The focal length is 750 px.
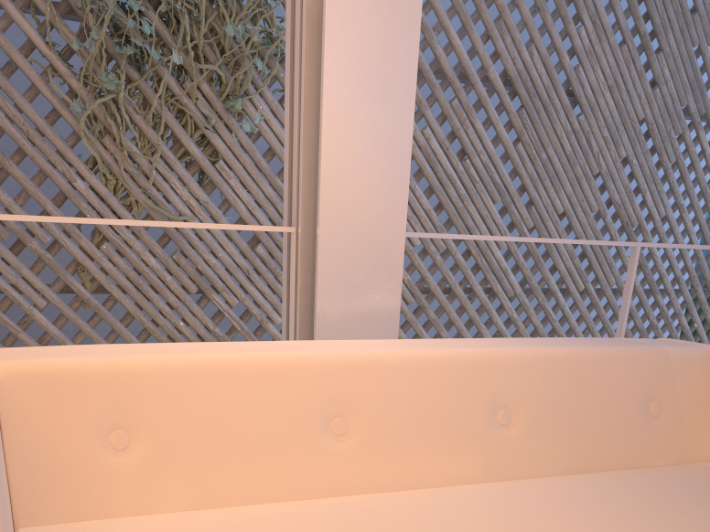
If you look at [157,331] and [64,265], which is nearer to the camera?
[157,331]

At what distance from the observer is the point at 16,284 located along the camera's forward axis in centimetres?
248

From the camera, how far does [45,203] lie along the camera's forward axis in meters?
2.53

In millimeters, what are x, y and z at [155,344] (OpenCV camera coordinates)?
(-225, 82, 880)

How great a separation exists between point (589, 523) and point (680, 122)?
357 centimetres

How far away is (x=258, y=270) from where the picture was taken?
2.91m

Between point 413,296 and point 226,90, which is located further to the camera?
point 413,296

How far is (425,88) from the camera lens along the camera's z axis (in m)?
4.71

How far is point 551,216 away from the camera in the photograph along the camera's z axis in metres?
3.62

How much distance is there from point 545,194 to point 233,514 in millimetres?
3054

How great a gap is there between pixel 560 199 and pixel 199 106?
5.54 feet

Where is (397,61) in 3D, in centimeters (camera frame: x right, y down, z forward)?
(6, -27, 129)

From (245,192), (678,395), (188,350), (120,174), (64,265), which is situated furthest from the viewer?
(64,265)

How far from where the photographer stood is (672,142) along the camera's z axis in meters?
3.95

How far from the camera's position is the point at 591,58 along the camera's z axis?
144 inches

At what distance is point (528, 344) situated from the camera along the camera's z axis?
102 cm

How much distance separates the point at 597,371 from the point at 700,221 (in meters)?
3.41

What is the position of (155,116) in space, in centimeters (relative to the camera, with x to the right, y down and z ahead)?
(-64, -44, 275)

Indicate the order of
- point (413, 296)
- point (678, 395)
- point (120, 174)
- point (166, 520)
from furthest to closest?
point (413, 296), point (120, 174), point (678, 395), point (166, 520)

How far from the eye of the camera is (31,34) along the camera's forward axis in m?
2.53

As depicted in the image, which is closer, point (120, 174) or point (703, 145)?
point (120, 174)

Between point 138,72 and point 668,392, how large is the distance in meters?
2.10

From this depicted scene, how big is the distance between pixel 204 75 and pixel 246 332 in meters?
0.80
